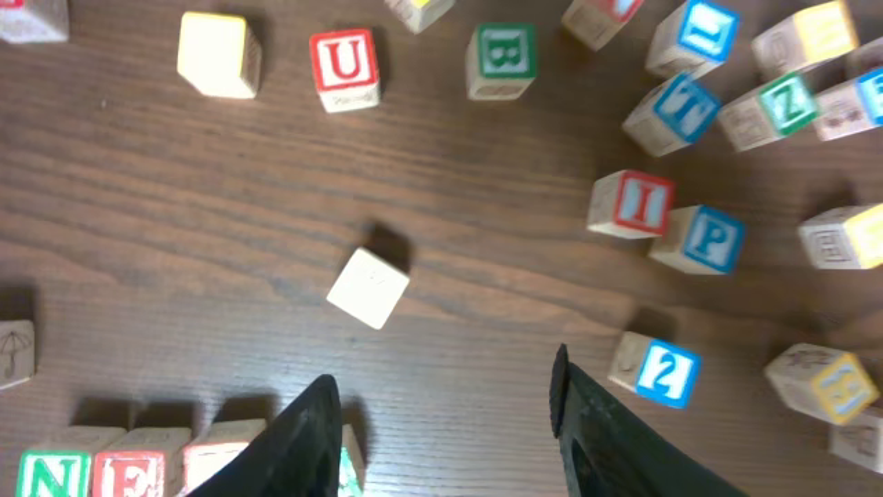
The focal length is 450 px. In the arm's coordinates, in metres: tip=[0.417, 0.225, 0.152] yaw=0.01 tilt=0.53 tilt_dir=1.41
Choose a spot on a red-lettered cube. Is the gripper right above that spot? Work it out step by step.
Red-lettered cube: at (632, 195)
Where the gripper would land: (409, 335)
Error right in the picture ≈ 0.114 m
Error up in the picture ≈ 0.075 m
Picture right, in the arm's axes = (cos(yaw), sin(yaw)) = (cos(0.01), sin(0.01)) = (1.000, 0.010)
Picture up, in the arm's axes = (-sin(yaw), cos(yaw)) = (-0.010, 1.000)
Move = error right * picture right + error up * picture up = 0.114 * (1.000, 0.010) + 0.075 * (-0.010, 1.000) = (0.113, 0.076) m
Goal = tip + move = (0.417, 0.225) + (0.113, 0.076) = (0.530, 0.301) m
Length of the move = sqrt(0.113^2 + 0.076^2) = 0.136 m
Lined up (within 0.02 m)? 0.136 >= 0.02, so no
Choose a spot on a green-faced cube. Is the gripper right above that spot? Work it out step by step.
Green-faced cube: at (777, 109)
Where the gripper would land: (409, 335)
Error right in the picture ≈ 0.200 m
Error up in the picture ≈ 0.126 m
Picture right, in the arm's axes = (cos(yaw), sin(yaw)) = (cos(0.01), sin(0.01)) = (1.000, 0.010)
Picture up, in the arm's axes = (-sin(yaw), cos(yaw)) = (-0.010, 1.000)
Move = error right * picture right + error up * picture up = 0.200 * (1.000, 0.010) + 0.126 * (-0.010, 1.000) = (0.199, 0.128) m
Goal = tip + move = (0.417, 0.225) + (0.199, 0.128) = (0.616, 0.353) m
Length of the move = sqrt(0.199^2 + 0.128^2) = 0.237 m
Lined up (within 0.02 m)? 0.237 >= 0.02, so no
